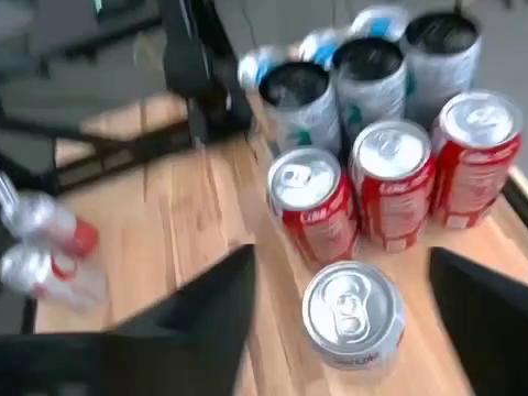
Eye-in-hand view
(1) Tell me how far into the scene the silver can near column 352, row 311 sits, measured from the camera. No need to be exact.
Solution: 21 cm
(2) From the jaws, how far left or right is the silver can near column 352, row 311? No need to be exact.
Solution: 1 cm right
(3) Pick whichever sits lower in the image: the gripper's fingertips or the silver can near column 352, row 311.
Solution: the silver can near column 352, row 311
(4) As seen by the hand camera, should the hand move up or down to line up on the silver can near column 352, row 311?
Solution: down
